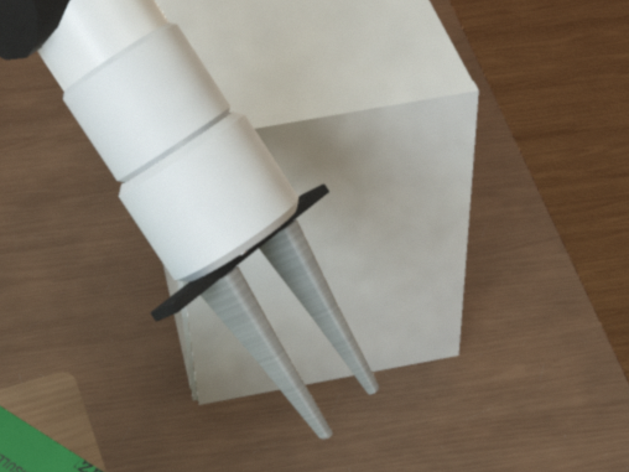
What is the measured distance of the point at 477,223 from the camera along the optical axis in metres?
1.144

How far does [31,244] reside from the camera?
3.733 ft

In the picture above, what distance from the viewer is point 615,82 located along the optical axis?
2792mm

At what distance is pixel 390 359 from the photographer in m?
1.025

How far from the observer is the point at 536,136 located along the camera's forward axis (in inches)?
105.24

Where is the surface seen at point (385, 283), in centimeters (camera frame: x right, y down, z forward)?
(5.0, 3.3, 96.6)

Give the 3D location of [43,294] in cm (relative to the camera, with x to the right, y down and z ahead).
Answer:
(-22.0, 4.7, 109.5)

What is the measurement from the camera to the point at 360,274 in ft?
3.131

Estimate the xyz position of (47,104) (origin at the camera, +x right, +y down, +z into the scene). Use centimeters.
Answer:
(-25.3, -12.4, 127.6)

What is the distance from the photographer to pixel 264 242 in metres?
0.728

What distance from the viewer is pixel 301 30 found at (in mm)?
919

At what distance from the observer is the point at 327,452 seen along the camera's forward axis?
3.200ft
